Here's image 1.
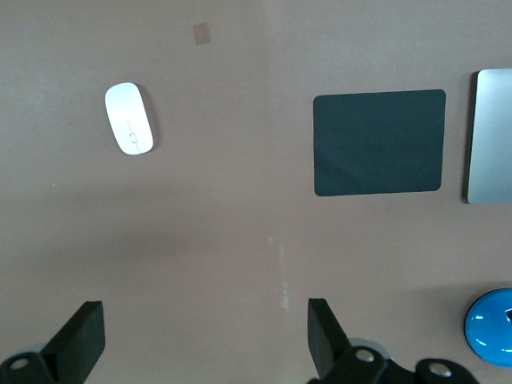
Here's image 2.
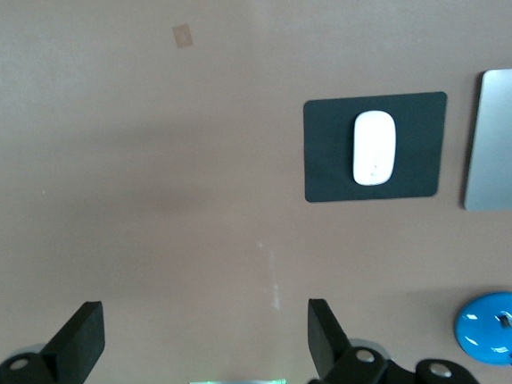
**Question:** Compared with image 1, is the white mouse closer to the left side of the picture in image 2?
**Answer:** No

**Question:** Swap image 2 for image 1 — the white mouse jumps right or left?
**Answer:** Left

